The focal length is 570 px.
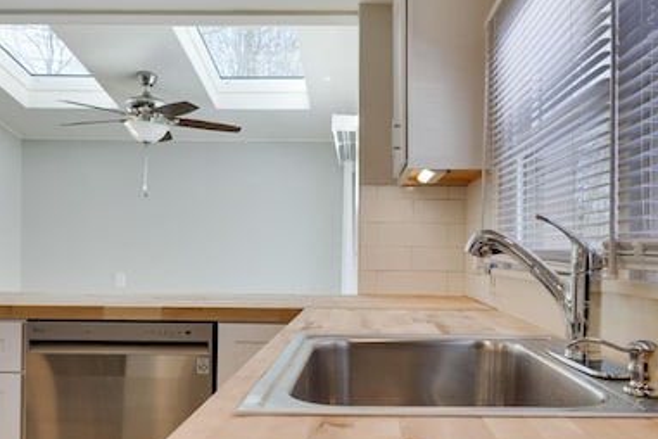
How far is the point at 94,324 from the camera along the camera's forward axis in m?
1.95

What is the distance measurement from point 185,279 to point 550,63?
461cm

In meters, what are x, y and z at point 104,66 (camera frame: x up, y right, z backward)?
(1.09, -1.60, -4.22)

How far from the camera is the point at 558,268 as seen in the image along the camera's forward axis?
1398 millimetres

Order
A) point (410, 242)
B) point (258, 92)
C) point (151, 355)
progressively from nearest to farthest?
point (151, 355), point (410, 242), point (258, 92)

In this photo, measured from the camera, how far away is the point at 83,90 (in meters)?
4.91

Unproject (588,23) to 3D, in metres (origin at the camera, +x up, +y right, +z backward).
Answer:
(0.42, 0.56, -1.22)

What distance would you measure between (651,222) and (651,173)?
9 cm

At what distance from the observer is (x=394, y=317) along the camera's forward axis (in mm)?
1724

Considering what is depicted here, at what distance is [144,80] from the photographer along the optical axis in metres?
4.35

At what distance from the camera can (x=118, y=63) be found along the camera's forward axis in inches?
164

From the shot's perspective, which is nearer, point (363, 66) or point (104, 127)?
point (363, 66)

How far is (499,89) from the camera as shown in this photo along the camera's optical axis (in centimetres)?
189

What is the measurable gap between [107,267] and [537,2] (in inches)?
194

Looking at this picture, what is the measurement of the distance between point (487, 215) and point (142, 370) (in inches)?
52.6

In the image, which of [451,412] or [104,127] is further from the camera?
[104,127]

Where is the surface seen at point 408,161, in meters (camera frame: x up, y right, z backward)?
(0.20, 0.29, -2.02)

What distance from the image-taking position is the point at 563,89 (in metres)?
1.38

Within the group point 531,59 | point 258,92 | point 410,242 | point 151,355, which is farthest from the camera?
point 258,92

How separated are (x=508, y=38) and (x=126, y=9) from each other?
6.22 feet

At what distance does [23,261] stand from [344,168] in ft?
10.3

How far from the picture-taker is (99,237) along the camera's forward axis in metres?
5.57

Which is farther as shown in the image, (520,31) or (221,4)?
(221,4)
